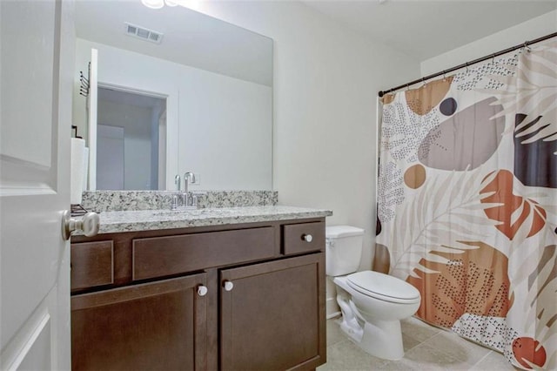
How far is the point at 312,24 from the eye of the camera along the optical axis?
2.08 metres

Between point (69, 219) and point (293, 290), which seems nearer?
point (69, 219)

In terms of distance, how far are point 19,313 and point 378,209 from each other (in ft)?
7.82

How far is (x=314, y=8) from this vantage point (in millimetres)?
2066

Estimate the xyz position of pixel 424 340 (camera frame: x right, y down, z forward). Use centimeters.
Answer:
(97, 104, 183)

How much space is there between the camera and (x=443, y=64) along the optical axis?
8.70 feet

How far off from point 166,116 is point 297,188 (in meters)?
0.97

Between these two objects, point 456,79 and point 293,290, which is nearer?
point 293,290

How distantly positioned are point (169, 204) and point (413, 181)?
1803 millimetres

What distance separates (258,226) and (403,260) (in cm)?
153

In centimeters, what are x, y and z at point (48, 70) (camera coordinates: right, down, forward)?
(-36, -18, 43)

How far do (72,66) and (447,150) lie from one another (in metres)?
2.20

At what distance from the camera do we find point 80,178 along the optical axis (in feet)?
3.74

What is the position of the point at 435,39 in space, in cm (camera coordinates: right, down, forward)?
(139, -129, 243)

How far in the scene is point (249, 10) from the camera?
72.0 inches

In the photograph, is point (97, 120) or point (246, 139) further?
point (246, 139)

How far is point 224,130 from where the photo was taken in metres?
1.76

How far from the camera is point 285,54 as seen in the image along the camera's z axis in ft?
6.44

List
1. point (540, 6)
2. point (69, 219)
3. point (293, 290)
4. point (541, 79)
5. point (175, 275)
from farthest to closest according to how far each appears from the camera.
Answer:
point (540, 6)
point (541, 79)
point (293, 290)
point (175, 275)
point (69, 219)

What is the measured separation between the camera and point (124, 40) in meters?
1.45

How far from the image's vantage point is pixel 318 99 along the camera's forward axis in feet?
6.91

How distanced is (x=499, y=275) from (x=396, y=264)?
68cm

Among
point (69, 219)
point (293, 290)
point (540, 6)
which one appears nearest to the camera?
point (69, 219)
